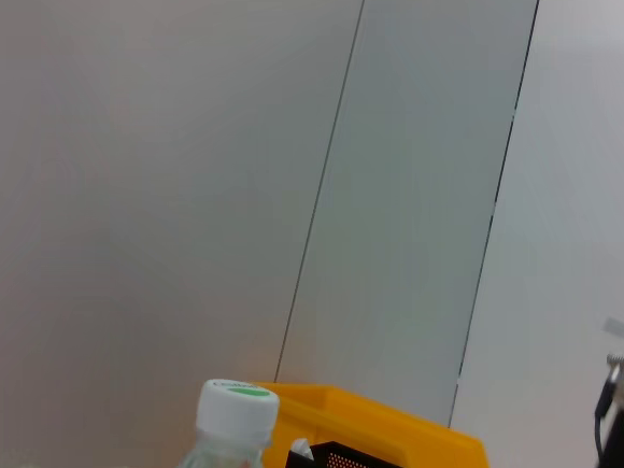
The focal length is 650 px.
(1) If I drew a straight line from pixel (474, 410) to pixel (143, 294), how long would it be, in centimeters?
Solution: 61.8 centimeters
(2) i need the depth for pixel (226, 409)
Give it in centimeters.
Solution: 25.2 centimeters
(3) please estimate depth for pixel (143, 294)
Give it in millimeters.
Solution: 547 millimeters
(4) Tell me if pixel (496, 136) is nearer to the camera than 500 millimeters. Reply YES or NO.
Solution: NO
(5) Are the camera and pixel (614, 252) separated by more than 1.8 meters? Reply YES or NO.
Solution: NO
